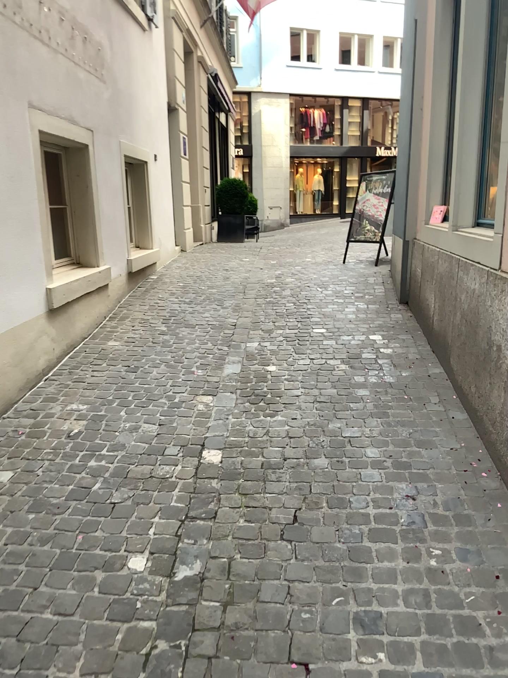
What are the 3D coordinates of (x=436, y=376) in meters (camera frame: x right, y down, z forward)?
(1.18, 0.29, 3.61)

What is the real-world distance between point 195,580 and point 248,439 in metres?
1.02

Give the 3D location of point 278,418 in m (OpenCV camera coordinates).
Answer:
(0.14, 0.49, 3.19)

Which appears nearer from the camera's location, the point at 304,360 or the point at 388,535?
the point at 388,535

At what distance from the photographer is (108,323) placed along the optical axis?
493 cm

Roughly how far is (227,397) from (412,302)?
224 centimetres

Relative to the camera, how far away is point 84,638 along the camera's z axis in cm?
180

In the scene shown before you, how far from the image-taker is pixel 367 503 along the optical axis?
7.87ft

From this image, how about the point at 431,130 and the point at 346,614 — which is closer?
the point at 346,614

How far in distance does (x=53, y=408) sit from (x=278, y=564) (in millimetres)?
1849

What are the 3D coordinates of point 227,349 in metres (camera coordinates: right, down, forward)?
(-0.19, 0.14, 4.30)

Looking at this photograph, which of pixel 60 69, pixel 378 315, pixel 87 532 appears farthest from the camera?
pixel 378 315

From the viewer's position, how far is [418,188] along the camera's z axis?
482 cm

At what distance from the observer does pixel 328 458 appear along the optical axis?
276 cm

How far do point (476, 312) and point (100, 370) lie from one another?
8.03ft

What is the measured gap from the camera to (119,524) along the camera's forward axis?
233 centimetres

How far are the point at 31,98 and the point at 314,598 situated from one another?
3.43 metres

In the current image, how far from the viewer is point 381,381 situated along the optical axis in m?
3.60

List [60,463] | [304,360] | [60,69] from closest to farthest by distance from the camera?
[60,463]
[304,360]
[60,69]

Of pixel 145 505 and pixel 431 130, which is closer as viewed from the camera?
pixel 145 505

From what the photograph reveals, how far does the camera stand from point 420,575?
1990 millimetres

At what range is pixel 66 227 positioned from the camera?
472 cm

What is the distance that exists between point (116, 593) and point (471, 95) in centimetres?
345
